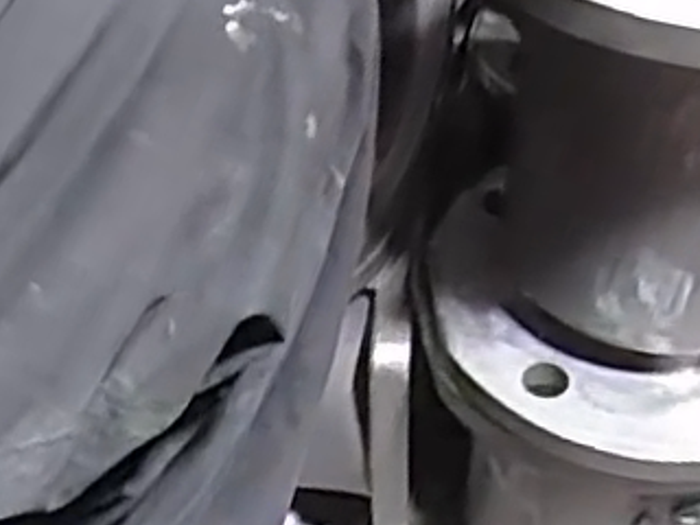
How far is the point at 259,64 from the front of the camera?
27.8 cm

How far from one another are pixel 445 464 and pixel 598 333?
0.153 m

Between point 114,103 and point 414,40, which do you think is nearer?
point 114,103

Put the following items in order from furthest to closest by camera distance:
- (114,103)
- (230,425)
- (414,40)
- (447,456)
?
1. (447,456)
2. (414,40)
3. (230,425)
4. (114,103)

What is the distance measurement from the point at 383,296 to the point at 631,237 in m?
0.144

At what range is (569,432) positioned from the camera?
45.3 cm

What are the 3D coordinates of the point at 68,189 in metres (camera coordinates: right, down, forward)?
(-0.061, -0.016, 0.272)

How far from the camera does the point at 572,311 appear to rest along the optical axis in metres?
0.460

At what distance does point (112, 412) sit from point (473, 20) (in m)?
0.391

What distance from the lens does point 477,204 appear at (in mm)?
532

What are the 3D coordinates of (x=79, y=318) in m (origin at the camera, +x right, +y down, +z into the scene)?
(-0.060, 0.012, 0.280)

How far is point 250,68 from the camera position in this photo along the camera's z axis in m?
0.278

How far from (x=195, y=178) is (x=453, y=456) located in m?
0.328

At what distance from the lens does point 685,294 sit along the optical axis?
425mm

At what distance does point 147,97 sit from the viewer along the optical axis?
0.893ft

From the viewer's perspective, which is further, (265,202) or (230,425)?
(230,425)

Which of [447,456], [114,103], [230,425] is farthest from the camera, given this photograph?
[447,456]

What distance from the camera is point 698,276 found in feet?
1.363

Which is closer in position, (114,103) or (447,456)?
(114,103)

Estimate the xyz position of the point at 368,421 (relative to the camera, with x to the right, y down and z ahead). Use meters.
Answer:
(0.008, 0.068, 0.539)

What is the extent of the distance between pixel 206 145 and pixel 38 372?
2.47 inches

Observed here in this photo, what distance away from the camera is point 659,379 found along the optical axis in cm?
46.6

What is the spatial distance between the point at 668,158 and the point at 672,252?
38 mm
